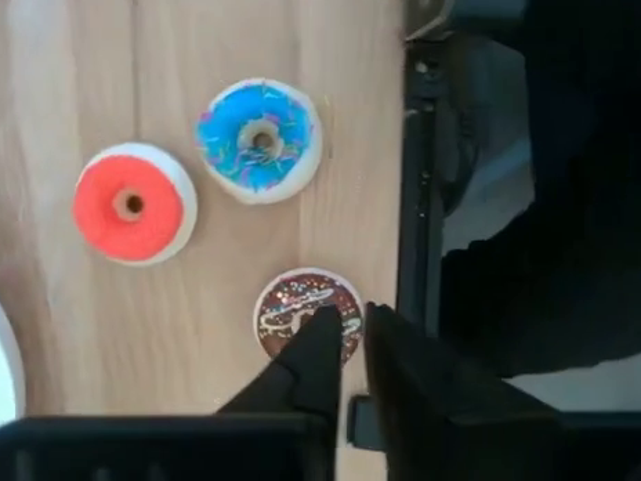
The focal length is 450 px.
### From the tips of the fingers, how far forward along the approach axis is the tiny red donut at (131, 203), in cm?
7.3 cm

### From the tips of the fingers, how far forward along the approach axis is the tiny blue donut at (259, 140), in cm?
8.0 cm

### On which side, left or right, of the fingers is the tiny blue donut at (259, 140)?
left

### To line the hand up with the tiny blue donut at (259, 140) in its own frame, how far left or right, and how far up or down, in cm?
left 2.9 cm; up 3.1 cm

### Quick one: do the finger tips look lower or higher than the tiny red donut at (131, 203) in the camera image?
lower

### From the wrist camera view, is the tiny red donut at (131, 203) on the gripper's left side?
yes

